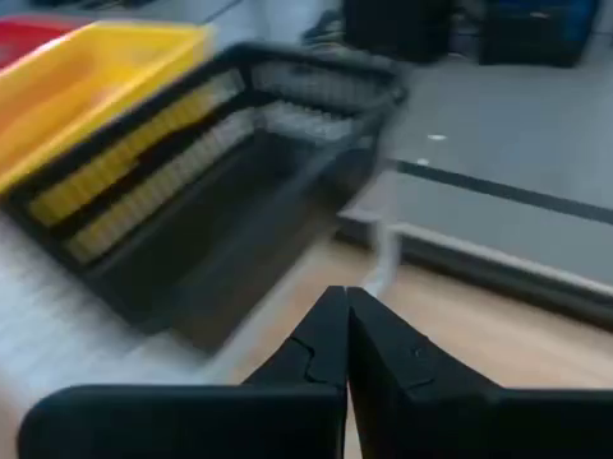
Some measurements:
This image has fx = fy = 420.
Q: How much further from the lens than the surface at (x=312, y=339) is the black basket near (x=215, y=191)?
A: 15.3 centimetres
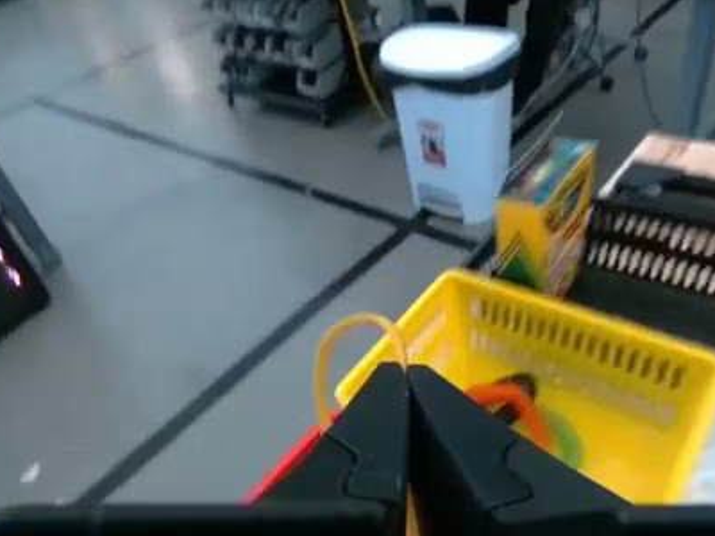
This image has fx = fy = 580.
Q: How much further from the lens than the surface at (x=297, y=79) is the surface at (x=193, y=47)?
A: 150.7 centimetres
